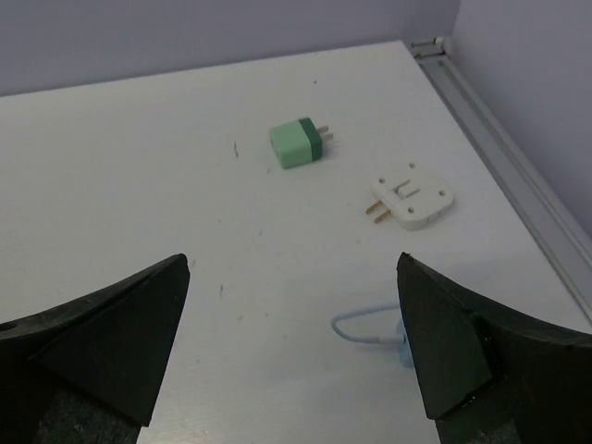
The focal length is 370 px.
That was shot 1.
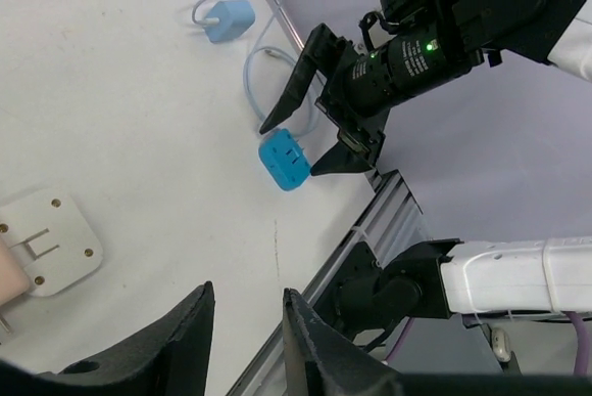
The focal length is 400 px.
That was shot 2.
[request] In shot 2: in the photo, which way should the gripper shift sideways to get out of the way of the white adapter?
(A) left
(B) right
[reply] (B)
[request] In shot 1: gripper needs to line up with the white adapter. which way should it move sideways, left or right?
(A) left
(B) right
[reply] (B)
